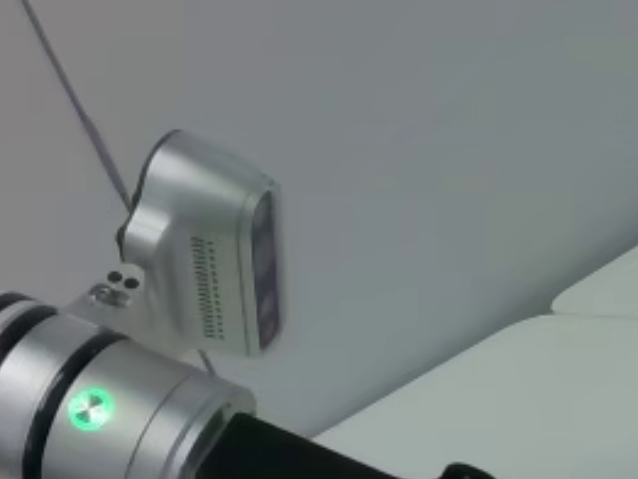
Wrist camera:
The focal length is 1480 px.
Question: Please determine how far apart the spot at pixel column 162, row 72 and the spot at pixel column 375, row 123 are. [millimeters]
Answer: 135 millimeters

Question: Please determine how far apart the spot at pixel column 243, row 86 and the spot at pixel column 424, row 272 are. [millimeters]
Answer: 162 millimeters

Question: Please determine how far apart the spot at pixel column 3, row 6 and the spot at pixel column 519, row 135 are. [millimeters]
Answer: 329 millimeters

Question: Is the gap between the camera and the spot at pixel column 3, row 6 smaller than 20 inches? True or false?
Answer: false

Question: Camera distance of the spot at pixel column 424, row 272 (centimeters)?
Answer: 93.6 centimeters

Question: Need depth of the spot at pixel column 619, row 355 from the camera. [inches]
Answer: 31.2 inches

